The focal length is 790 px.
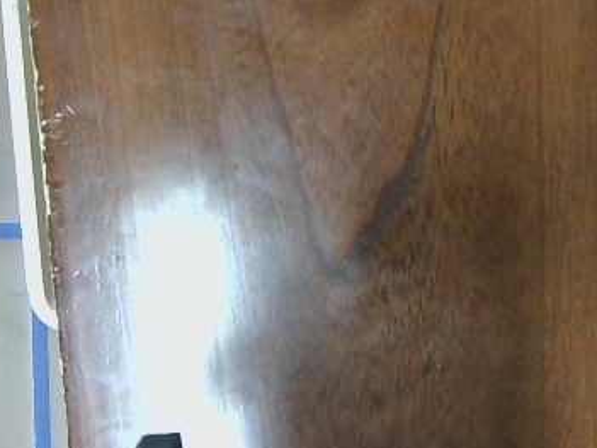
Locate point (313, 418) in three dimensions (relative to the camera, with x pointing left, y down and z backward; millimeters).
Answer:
(-6, 68, -283)

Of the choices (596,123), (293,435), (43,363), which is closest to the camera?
(596,123)

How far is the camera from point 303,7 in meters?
0.268

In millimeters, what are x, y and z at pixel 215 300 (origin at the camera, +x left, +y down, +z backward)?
(29, 27, -282)

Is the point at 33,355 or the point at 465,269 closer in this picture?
the point at 465,269

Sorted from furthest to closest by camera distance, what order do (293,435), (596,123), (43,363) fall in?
(43,363), (293,435), (596,123)

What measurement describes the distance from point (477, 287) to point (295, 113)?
8.7 cm

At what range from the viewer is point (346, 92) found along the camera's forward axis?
270 millimetres

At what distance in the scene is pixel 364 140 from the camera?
27.1cm

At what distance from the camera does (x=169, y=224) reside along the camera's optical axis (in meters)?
0.280

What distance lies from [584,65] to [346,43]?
0.270ft

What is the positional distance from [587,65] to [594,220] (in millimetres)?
53

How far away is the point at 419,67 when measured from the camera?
0.267 m

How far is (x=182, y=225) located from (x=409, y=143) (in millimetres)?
84

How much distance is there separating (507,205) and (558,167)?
0.071ft

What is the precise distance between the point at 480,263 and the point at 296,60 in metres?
0.095

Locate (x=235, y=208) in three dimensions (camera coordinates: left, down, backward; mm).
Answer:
(22, -6, -278)

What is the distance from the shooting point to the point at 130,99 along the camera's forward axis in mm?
277

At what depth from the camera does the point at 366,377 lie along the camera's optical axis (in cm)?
28.0

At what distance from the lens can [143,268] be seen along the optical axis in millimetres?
283

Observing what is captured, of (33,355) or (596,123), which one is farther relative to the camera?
(33,355)

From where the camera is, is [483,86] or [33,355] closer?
[483,86]

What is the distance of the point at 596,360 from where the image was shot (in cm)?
27.2
